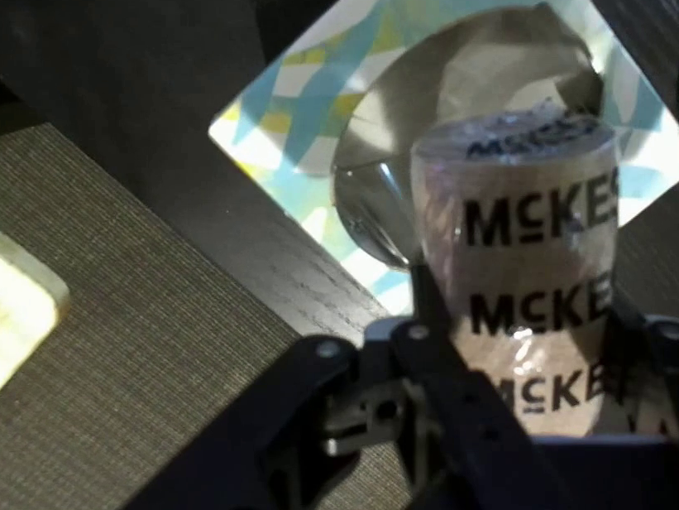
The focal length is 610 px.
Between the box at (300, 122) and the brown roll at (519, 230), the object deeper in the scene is the box.
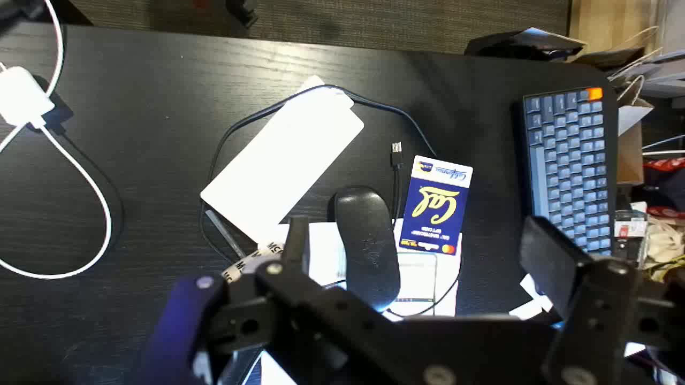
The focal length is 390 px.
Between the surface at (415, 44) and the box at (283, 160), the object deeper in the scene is the surface at (415, 44).
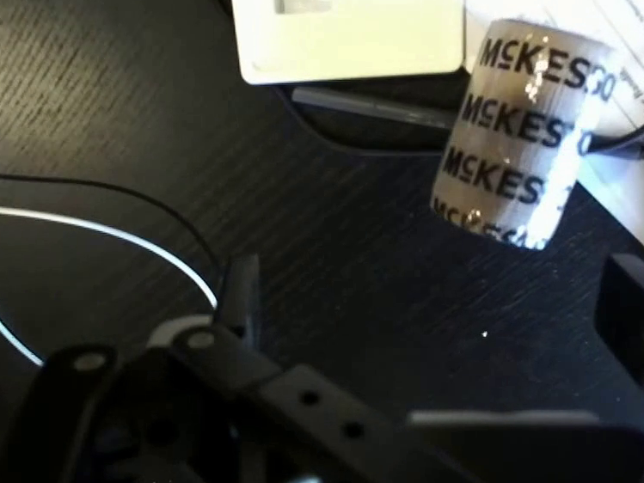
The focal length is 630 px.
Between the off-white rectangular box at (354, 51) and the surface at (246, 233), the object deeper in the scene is the surface at (246, 233).
